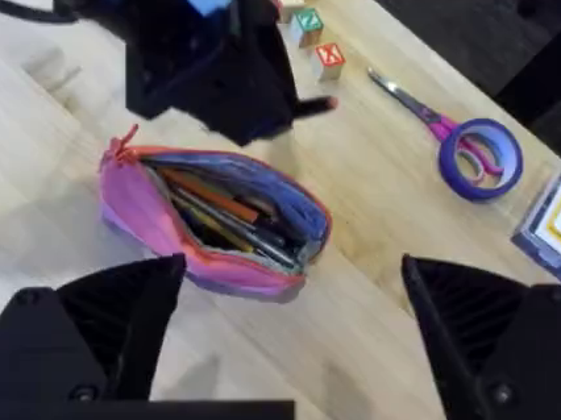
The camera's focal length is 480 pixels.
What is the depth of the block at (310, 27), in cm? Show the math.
True size ~ 4.0 cm
Endpoints: (290, 27), (323, 27)
Size in pixels = 323 - 290 = 33 px
Distance = focal length * true size / size in pixels = 480 * 4.0 / 33 = 58.2 cm
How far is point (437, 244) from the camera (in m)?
0.552
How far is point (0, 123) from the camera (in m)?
0.494
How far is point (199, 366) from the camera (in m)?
0.455
